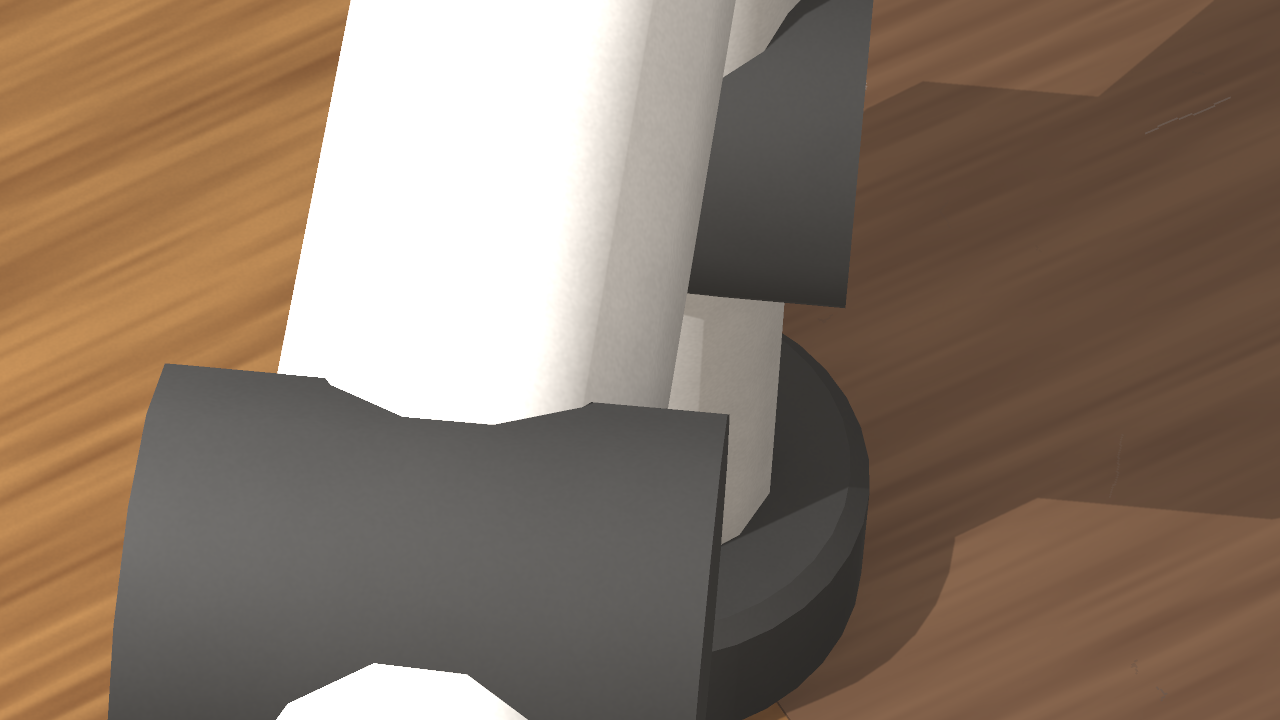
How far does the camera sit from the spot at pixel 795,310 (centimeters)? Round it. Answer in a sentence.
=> It's 108 cm away.
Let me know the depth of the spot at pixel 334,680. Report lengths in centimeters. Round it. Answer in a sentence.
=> It's about 66 cm away.
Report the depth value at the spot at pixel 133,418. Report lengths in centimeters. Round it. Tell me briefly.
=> 105 cm from the camera.
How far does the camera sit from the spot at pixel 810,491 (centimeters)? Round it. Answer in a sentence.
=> It's 100 cm away.
